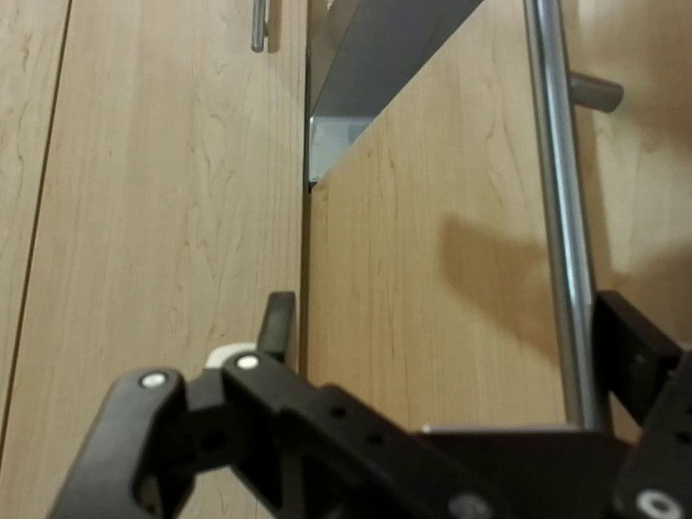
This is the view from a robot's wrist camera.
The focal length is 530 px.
larger camera distance the surface at x=145, y=278 or the surface at x=664, y=424	the surface at x=145, y=278
distance from the surface at x=672, y=481 to the surface at x=168, y=42	58 cm
the surface at x=447, y=444 to the surface at x=664, y=424 dist	4 cm
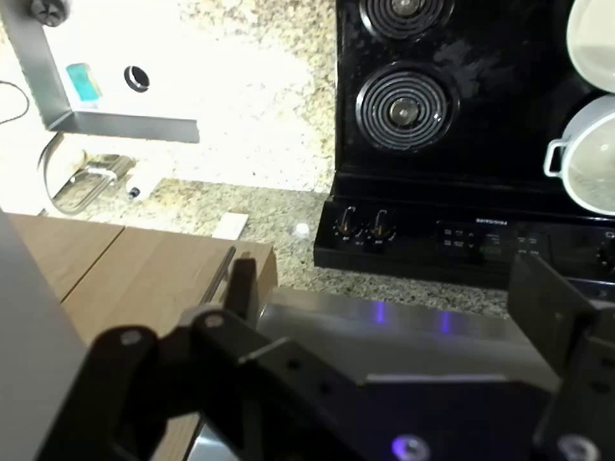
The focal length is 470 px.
larger camera distance the surface at x=76, y=175 or the black stove at x=480, y=129	the surface at x=76, y=175
distance from the black stove at x=480, y=129 to the surface at x=349, y=430	112 cm
the surface at x=289, y=208 to the surface at x=428, y=397 dist	121 cm
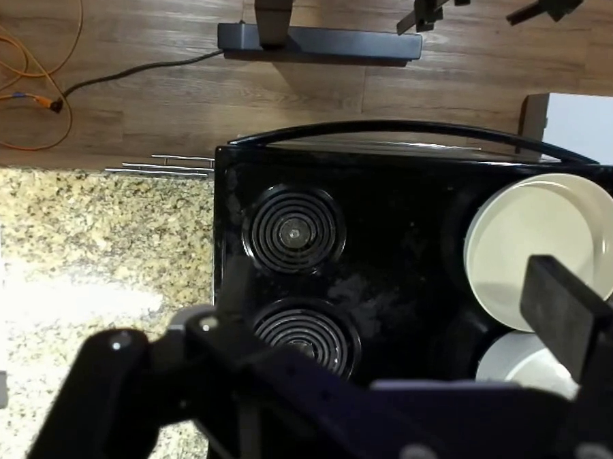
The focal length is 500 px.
larger camera distance the surface at x=363, y=109 or the frying pan at x=533, y=228	the surface at x=363, y=109
distance from the frying pan at x=533, y=228 to the surface at x=350, y=15	99 cm
the surface at x=67, y=251 to the surface at x=19, y=75 dist	97 cm
